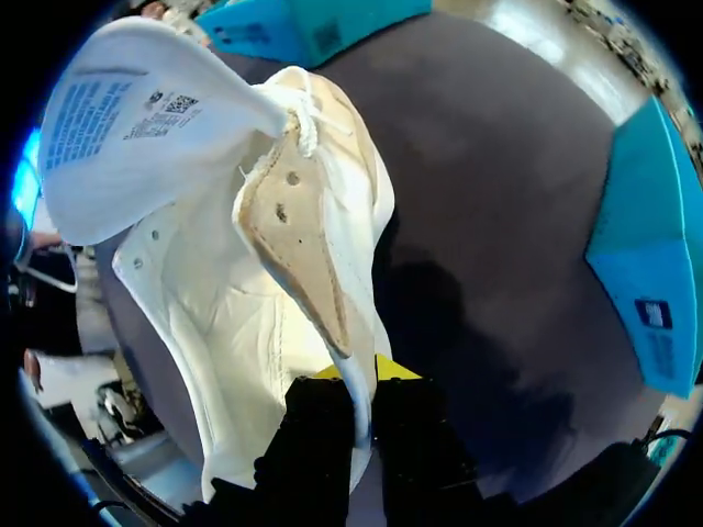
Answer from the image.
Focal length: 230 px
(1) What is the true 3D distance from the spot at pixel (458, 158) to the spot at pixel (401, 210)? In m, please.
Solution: 0.080 m.
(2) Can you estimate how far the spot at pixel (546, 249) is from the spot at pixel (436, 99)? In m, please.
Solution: 0.198 m.
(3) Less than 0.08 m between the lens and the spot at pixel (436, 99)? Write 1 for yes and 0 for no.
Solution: 0
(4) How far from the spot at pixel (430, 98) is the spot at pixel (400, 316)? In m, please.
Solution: 0.236 m.
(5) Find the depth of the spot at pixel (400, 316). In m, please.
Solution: 0.193 m.
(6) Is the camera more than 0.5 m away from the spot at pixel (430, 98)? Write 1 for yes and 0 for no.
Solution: 0
